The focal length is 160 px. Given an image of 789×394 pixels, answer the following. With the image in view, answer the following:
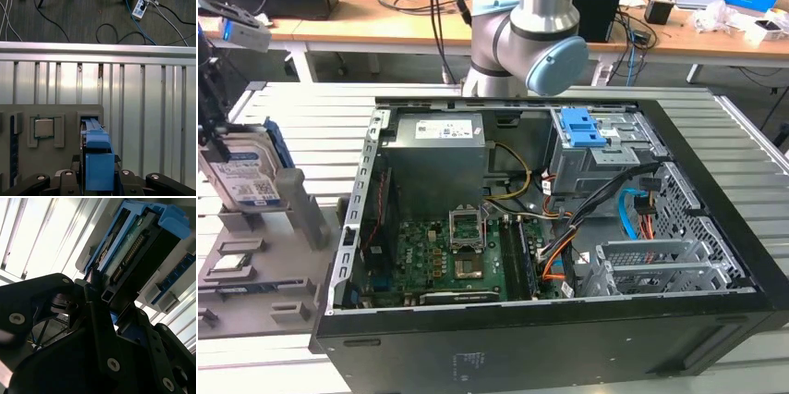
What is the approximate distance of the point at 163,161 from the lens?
0.316m

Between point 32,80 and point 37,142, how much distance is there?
11.4 centimetres

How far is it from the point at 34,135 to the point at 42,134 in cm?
1.6

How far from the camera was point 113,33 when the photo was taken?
3.841ft

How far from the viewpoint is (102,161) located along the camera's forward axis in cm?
11.7

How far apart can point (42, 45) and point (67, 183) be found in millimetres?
265

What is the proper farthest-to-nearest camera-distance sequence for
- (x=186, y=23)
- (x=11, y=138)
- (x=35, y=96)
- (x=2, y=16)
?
(x=186, y=23) → (x=2, y=16) → (x=35, y=96) → (x=11, y=138)

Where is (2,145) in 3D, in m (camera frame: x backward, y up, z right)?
(-0.275, -0.086, -0.172)

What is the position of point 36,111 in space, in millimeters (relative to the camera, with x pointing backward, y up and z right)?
(-281, -25, -109)

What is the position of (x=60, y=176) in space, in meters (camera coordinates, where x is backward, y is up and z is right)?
(-0.106, -0.053, -0.025)

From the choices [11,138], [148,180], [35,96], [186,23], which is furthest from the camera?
[186,23]

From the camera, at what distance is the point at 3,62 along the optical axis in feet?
0.950

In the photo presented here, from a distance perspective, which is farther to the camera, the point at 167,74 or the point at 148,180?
the point at 167,74

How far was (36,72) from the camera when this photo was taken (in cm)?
29.8

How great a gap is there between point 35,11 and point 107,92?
111.2 cm

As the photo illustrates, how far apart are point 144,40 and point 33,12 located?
818mm

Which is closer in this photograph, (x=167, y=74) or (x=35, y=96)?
(x=35, y=96)

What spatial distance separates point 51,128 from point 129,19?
1140 mm

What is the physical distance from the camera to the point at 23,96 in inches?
11.47

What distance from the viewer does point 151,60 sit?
1.043 feet

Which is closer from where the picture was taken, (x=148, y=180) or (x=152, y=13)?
(x=148, y=180)

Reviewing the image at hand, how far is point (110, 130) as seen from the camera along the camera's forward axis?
306mm

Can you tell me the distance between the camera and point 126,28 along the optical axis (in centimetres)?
118.1
